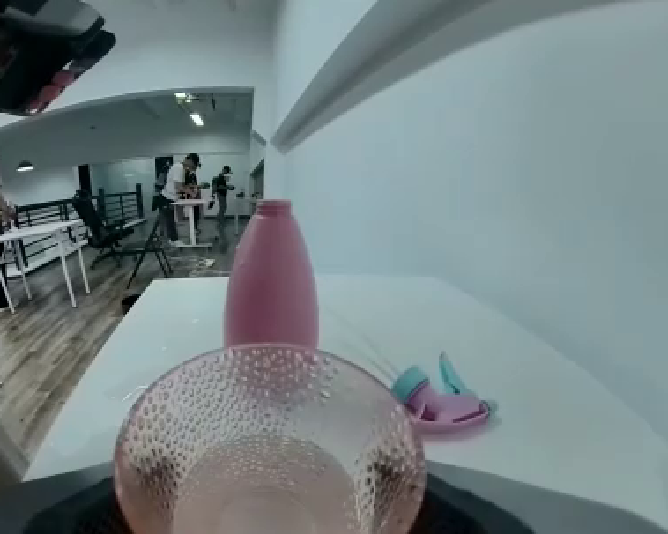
What's the camera depth reading for the spot at pixel (302, 134)?
around 2.31 metres
What's the depth of the spot at pixel (51, 362) in this frame?
around 1.01 metres
Tell me the distance between the camera and the spot at pixel (129, 342).
around 0.24 metres
what depth is the spot at pixel (501, 400) at
around 0.24 metres
What's the spatial distance between the spot at pixel (51, 362) and the spot at pixel (129, 342)?
around 1.72 metres
Find the depth of the spot at pixel (230, 219).
around 4.66 metres
How far is the spot at pixel (314, 163) from me, looking through this camera?
around 1.93 metres
